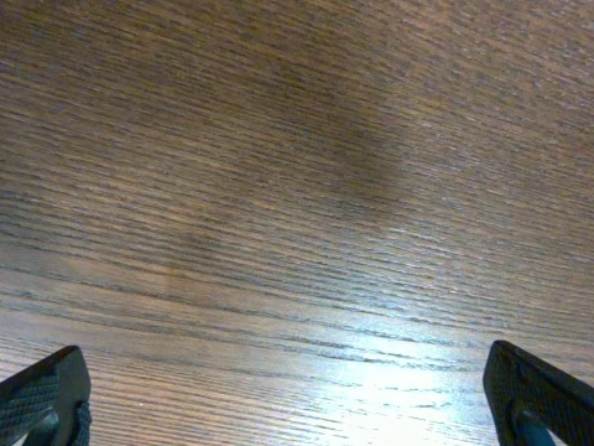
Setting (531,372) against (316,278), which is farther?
(316,278)

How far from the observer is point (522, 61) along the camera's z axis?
112 millimetres

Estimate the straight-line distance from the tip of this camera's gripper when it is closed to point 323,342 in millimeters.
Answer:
35

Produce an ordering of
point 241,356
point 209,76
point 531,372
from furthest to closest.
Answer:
point 241,356 > point 209,76 > point 531,372

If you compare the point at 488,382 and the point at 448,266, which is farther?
the point at 448,266

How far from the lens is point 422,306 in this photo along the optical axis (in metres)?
0.129

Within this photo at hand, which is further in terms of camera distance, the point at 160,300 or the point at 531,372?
the point at 160,300

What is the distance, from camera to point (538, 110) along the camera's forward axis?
0.382 ft

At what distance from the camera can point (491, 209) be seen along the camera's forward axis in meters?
0.123

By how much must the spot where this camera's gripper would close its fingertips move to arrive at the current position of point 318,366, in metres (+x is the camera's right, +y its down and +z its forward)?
(0.010, 0.012, 0.035)

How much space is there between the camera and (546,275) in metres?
0.132

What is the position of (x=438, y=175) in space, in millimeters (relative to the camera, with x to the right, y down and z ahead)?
(41, -14, 118)

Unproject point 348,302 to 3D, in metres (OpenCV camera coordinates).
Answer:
(0.016, 0.025, 0.125)

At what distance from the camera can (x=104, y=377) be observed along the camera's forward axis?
0.401 feet

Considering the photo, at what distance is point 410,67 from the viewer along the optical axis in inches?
4.27

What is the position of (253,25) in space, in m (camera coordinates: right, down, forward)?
(-0.011, -0.050, 0.101)

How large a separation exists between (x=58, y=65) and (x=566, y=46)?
0.135m

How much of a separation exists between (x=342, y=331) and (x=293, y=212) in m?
0.042

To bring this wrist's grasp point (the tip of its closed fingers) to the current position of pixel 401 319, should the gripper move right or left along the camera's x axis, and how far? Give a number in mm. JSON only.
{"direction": "right", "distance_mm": 36}

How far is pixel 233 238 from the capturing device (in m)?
0.115

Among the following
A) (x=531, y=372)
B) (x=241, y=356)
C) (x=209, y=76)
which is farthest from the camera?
(x=241, y=356)

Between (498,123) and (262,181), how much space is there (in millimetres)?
69

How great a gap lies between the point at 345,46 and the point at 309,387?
104 millimetres

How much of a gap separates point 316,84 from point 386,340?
0.082 metres

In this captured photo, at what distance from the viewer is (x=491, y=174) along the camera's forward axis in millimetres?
120

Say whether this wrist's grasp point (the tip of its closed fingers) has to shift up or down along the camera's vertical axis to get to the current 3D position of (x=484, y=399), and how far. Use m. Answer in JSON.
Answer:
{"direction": "down", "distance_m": 0.029}

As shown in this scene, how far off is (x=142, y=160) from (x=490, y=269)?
110 mm
